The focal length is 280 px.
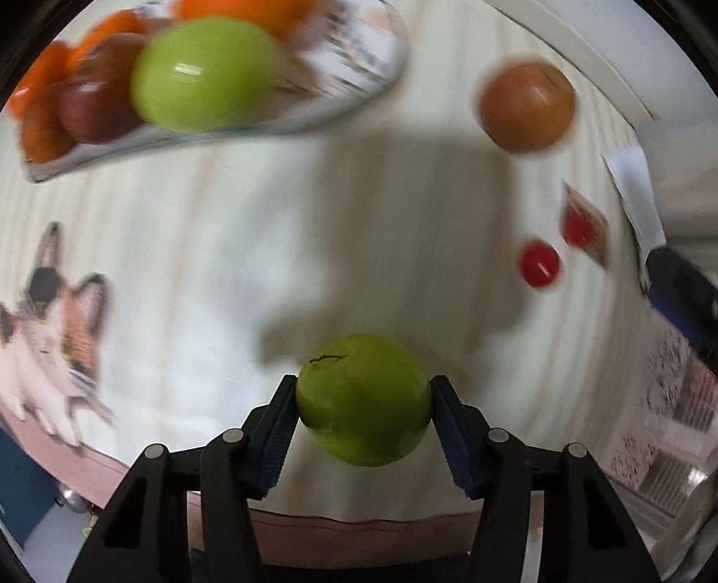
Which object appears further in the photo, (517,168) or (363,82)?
(517,168)

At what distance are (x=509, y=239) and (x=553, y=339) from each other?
0.08 meters

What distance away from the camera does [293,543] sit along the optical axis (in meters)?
0.14

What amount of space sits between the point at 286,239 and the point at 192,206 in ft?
0.18

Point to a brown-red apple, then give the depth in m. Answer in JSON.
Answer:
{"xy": [528, 107], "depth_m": 0.109}

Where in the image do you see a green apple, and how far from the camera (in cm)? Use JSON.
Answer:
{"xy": [364, 399], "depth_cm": 8.3}

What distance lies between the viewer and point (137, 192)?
11.5 centimetres

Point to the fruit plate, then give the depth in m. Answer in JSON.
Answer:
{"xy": [362, 63], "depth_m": 0.119}

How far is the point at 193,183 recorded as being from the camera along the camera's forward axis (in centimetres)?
12.2

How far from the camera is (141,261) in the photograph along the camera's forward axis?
0.12 m

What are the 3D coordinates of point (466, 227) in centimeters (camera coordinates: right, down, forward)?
(6.1, -3.7, 15.1)

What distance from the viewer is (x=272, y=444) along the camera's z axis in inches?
2.77

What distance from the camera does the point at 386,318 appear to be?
144 millimetres

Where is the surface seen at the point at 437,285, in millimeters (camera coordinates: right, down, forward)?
(42, -4, 148)

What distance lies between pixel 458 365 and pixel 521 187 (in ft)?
0.41

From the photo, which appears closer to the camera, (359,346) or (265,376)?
(359,346)

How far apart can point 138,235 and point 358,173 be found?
0.12m

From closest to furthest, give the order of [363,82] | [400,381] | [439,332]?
[400,381]
[363,82]
[439,332]

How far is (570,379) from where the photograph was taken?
176 millimetres

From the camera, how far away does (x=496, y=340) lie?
15.7cm
